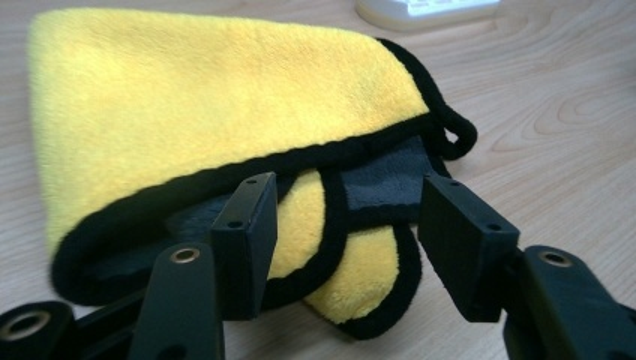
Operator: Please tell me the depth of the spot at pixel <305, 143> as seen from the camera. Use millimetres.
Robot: About 149 millimetres.
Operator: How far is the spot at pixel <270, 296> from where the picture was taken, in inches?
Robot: About 4.2 inches.
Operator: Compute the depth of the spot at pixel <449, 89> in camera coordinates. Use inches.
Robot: About 9.2 inches.
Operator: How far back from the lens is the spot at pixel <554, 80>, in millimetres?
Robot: About 265 millimetres.
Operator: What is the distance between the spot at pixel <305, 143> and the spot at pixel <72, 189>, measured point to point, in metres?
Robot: About 0.093 metres.
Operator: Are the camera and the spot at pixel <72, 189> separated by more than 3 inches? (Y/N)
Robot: Y.
